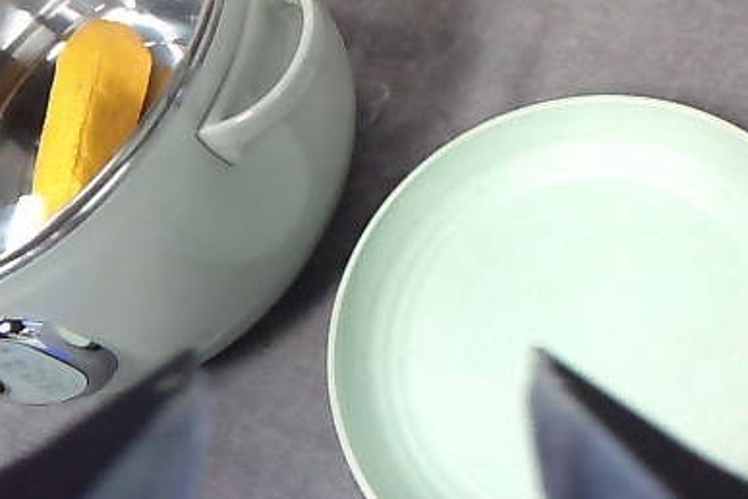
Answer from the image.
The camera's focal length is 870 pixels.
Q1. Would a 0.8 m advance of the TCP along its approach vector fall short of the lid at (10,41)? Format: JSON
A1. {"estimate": false}

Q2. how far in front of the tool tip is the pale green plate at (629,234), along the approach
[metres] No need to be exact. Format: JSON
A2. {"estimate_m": 0.21}

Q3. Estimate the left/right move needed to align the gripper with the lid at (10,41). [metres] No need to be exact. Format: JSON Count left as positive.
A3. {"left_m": 0.19}

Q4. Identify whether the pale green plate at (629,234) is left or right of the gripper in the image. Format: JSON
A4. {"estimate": "right"}

